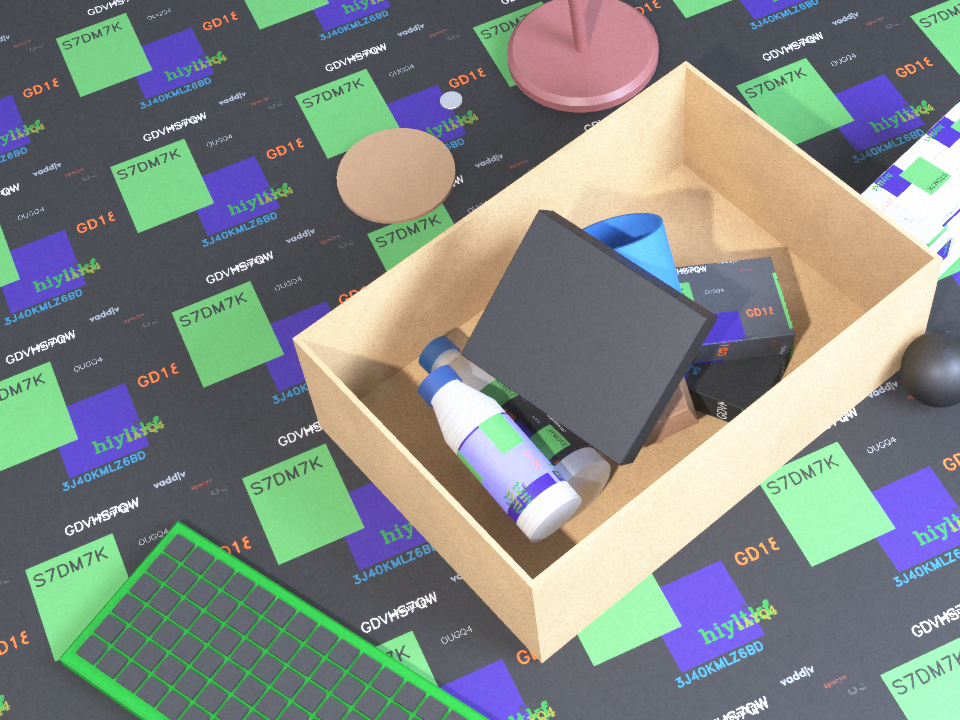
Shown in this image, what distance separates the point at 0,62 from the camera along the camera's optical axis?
1.536 metres

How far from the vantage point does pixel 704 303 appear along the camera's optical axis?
1.248 meters

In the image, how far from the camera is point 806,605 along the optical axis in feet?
3.875

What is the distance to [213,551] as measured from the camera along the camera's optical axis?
4.026ft

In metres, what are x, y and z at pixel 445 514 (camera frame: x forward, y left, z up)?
(1.141, 0.023, -0.104)

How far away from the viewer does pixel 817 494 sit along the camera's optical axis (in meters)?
1.228

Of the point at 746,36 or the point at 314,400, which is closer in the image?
the point at 314,400

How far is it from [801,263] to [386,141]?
0.366 m

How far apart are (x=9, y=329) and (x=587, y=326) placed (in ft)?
1.660

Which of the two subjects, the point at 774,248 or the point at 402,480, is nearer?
the point at 402,480

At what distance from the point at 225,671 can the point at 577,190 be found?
453mm

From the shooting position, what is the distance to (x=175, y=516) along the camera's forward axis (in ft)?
4.140

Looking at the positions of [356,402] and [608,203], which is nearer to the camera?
[356,402]

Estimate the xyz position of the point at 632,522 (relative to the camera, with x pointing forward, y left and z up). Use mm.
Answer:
(1116, -101, -107)

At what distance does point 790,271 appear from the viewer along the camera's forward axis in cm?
133.4

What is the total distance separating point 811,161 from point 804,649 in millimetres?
355

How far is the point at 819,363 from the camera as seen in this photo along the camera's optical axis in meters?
1.158

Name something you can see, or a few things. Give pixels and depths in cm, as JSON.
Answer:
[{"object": "coin", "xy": [451, 100], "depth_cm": 146.3}, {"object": "ball", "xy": [933, 369], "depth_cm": 121.8}]
